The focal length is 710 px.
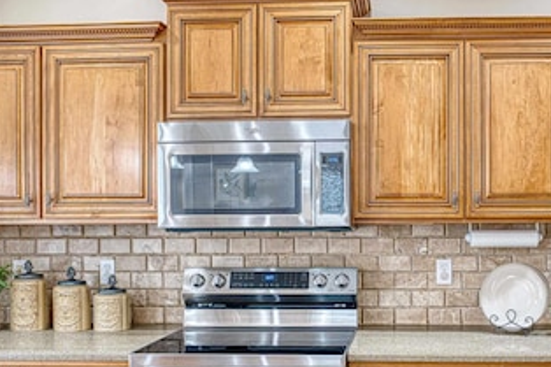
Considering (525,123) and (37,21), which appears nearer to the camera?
(525,123)

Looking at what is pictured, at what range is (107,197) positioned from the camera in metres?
3.15

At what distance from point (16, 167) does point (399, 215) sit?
164cm

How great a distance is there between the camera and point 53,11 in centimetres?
354

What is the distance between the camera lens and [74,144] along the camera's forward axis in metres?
3.18

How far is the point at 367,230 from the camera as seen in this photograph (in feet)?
10.5

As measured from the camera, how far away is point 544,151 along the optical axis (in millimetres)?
2759

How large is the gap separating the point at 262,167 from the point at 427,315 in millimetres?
1005

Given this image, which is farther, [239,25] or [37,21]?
[37,21]

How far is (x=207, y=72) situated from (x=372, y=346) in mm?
1296

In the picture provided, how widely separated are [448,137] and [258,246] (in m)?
1.01

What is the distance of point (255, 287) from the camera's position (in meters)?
3.17

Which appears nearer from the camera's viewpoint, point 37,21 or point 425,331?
point 425,331

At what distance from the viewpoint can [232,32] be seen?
3.00 meters

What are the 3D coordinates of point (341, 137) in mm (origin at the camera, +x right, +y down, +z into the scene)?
(265, -181, 2834)

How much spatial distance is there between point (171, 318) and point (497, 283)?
150 cm

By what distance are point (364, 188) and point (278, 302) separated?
0.67 m

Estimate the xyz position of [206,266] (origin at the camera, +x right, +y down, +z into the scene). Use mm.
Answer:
(-311, 382, 3333)

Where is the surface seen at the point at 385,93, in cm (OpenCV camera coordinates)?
(45, -37, 289)

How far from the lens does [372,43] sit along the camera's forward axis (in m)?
2.90

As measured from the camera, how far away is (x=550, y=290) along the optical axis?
304cm
